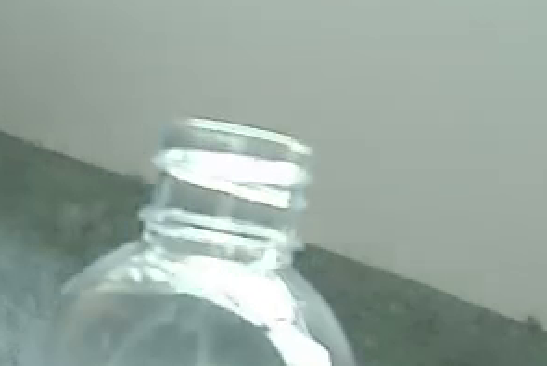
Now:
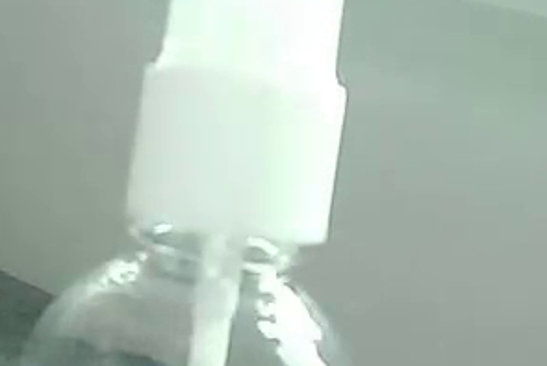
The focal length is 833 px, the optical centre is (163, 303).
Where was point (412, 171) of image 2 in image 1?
out of view
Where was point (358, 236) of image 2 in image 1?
[352, 62]
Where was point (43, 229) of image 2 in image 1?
[23, 77]
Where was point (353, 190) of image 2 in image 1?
[345, 10]
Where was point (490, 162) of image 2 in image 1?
out of view
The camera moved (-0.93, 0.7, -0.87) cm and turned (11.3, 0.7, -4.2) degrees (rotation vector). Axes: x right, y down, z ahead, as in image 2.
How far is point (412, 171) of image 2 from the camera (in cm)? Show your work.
Match in image 1: out of view, so can't triangulate
Depth by eye ~ 44.6 cm
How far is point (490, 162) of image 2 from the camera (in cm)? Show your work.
Match in image 1: out of view, so can't triangulate
Depth by eye ~ 42.5 cm
